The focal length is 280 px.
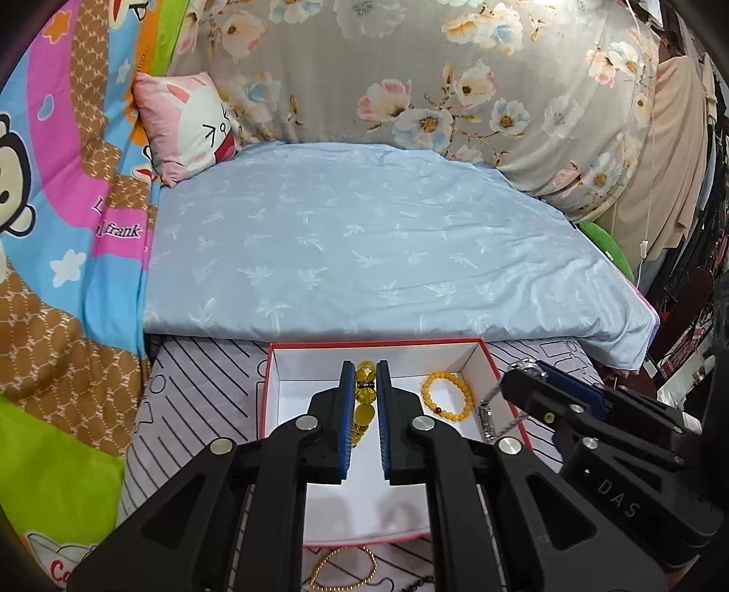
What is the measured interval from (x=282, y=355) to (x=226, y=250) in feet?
0.74

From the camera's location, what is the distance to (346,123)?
0.85 meters

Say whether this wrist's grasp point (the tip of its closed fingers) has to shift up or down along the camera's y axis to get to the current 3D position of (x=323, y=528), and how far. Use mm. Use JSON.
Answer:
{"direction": "down", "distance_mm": 169}

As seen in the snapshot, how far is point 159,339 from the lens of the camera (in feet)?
0.97

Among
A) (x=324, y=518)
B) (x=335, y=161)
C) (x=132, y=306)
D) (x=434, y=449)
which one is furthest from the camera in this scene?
(x=335, y=161)

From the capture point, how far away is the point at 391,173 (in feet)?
2.60

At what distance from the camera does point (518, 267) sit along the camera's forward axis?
1.610ft

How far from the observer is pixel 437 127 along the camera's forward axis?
0.87 m

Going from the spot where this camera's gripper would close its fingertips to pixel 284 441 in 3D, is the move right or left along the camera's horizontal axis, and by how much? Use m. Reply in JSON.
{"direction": "left", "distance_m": 0.023}

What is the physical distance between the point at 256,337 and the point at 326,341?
8.2cm

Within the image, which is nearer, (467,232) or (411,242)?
(411,242)

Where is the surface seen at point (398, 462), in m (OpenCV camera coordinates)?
(0.009, 0.044, 0.065)

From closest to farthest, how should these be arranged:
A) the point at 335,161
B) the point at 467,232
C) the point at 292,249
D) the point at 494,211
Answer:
the point at 292,249, the point at 467,232, the point at 494,211, the point at 335,161

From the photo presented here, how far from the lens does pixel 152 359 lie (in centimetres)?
28.7

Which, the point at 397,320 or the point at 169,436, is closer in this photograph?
the point at 169,436

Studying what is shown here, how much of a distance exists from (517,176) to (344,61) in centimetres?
79.7

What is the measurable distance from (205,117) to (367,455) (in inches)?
34.25

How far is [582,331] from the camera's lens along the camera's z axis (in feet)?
1.33

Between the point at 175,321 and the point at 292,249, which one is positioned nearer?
the point at 175,321

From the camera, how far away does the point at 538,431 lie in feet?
0.89

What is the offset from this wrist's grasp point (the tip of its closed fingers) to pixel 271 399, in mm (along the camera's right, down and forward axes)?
(-86, 61, 106)

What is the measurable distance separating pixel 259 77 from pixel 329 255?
0.75 metres

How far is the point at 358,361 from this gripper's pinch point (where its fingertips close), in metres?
0.16

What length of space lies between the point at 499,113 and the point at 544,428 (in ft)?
3.38

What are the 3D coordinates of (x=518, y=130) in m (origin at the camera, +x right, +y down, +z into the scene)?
(0.599, -0.643, 0.833)

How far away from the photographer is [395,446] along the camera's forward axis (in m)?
0.07

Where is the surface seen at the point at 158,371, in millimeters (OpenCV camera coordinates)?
(-250, 92, 263)
